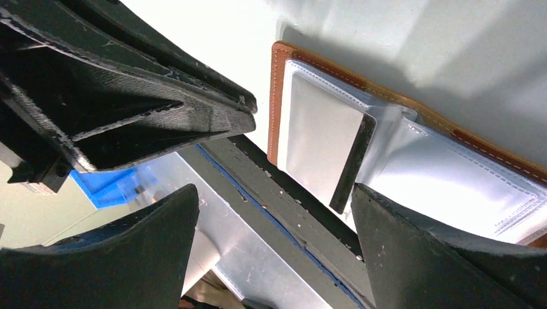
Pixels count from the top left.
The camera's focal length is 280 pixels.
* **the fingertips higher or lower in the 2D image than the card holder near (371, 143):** Lower
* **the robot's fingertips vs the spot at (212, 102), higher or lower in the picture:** Lower
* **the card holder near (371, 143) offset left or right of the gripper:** Right: 50 millimetres
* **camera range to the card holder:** 145 millimetres
